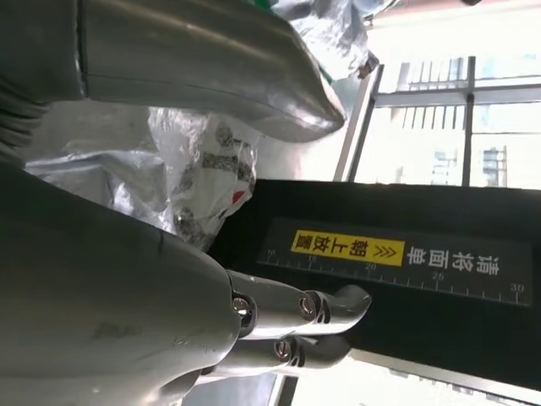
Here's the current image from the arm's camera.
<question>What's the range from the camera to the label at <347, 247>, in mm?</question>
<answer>Around 296 mm</answer>
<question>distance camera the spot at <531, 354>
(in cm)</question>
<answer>Around 21.3 cm</answer>
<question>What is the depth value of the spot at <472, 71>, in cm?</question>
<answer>Around 320.7 cm</answer>
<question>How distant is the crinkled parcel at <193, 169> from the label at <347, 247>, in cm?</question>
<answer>Around 13.6 cm</answer>
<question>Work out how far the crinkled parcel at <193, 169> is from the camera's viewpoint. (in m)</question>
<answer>Around 0.253 m</answer>
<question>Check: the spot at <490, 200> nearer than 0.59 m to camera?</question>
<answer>Yes</answer>
